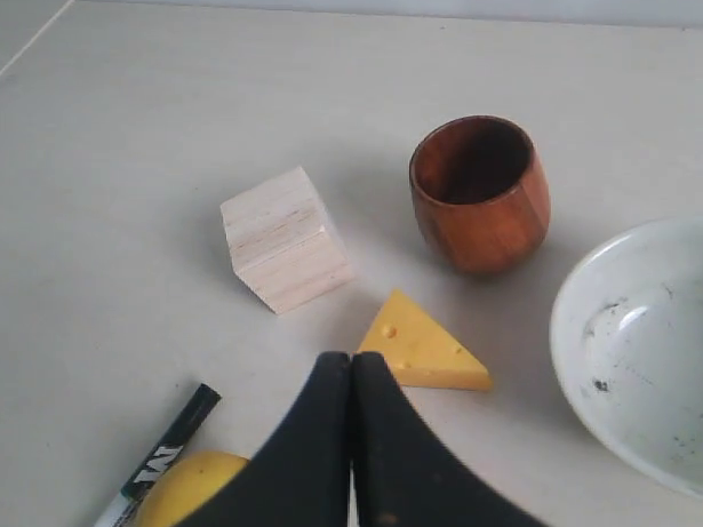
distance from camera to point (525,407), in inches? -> Around 12.2 in.
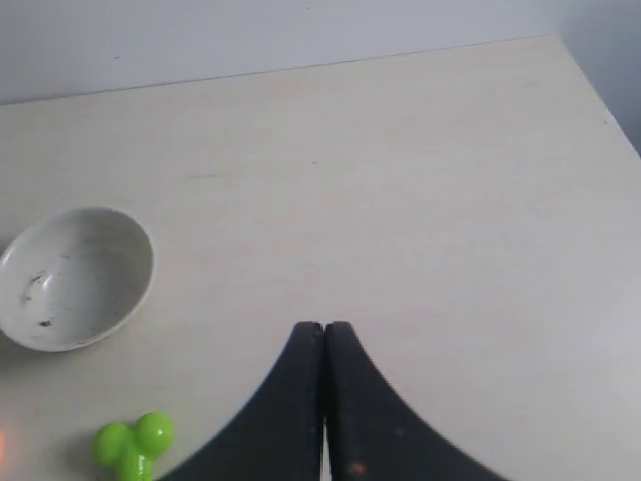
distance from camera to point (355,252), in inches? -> Around 19.1 in.
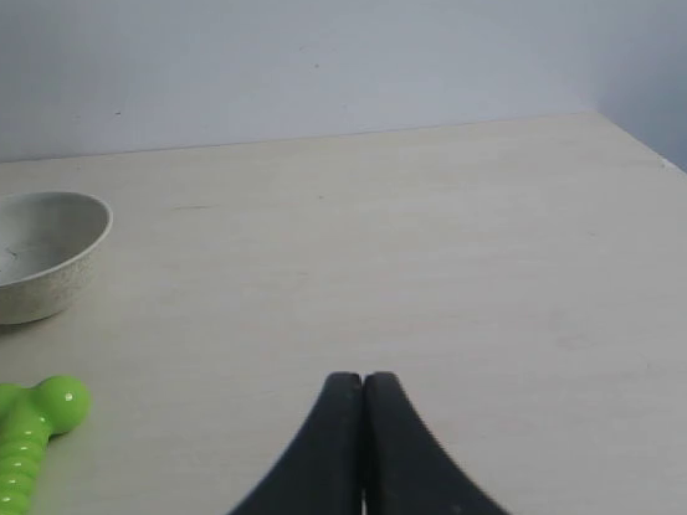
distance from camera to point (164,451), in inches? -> Around 13.2 in.
